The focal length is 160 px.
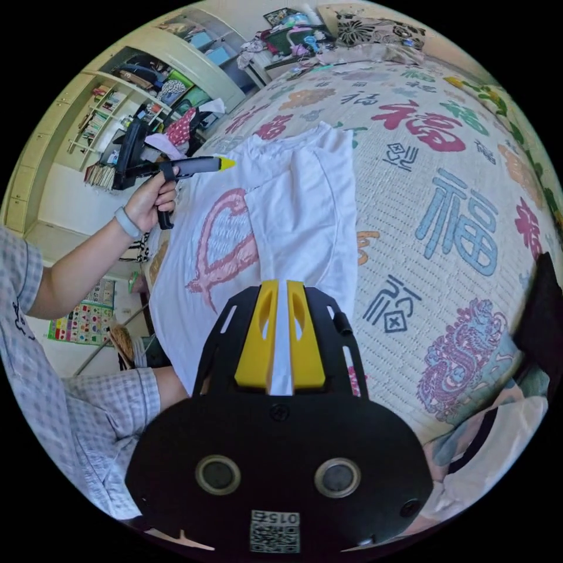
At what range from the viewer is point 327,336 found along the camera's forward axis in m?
0.076

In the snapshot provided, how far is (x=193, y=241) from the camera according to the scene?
35.0 cm

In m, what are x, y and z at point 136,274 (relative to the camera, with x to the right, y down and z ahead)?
(-1.572, -0.128, 1.358)

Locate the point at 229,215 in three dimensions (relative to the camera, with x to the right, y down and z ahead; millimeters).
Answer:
(-106, -140, 298)

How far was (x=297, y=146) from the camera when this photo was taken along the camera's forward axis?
0.247 m

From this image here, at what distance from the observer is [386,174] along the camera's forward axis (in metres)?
0.171

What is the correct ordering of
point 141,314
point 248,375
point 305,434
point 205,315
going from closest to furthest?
point 305,434 → point 248,375 → point 205,315 → point 141,314

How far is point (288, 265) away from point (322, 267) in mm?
46

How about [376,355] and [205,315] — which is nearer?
[376,355]

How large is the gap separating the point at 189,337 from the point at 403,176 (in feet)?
1.543

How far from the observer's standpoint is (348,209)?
0.624 ft

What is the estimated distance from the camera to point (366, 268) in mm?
174

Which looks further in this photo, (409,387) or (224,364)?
(409,387)

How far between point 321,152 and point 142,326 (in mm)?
1854

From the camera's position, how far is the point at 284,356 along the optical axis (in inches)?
7.93

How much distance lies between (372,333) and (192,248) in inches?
15.25

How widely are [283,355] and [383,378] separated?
0.412 feet

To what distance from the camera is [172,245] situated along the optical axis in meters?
0.412

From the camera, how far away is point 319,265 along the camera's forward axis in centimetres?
19.9

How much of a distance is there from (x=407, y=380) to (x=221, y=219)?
397 millimetres

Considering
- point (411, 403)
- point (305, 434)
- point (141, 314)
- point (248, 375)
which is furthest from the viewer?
point (141, 314)

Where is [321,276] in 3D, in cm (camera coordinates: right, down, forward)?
(4.5, -1.2, 19.4)

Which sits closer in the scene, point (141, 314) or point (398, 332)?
point (398, 332)
